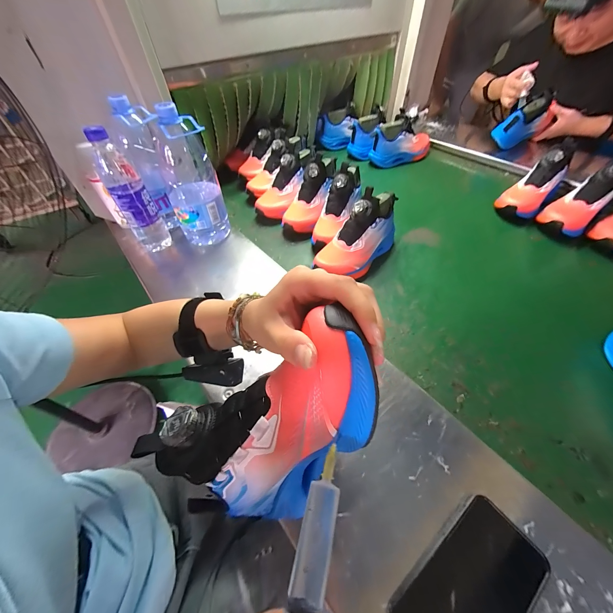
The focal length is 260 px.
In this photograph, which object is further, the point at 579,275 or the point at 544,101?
the point at 544,101

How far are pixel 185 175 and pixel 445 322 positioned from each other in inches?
23.12

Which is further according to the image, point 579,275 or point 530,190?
point 530,190

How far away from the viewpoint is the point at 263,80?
0.693 m

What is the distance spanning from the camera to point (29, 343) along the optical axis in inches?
7.94

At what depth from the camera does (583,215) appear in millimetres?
562

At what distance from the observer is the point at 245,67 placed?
2.105 feet

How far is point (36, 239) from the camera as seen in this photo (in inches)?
65.38

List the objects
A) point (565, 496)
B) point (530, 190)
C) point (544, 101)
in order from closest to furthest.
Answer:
point (565, 496), point (530, 190), point (544, 101)

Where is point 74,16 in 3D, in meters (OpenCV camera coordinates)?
(-0.542, -0.677, 0.603)

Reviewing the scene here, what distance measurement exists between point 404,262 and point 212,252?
441mm

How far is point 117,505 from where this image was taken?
0.321m

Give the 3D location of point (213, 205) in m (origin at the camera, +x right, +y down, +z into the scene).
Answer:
(-0.187, -0.204, 0.519)

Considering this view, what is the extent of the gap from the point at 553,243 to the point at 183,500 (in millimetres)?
883

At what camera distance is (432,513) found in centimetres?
27.2

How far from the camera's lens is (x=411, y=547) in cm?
25.4

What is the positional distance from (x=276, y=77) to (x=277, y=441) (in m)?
0.894

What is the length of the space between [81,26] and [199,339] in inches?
34.50

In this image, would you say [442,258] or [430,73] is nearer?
[442,258]

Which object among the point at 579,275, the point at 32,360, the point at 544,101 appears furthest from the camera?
the point at 544,101

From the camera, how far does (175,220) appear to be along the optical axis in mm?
607

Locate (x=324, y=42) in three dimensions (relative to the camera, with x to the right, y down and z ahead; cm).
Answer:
(5.1, -73.4, 71.7)

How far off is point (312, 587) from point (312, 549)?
1.3 cm
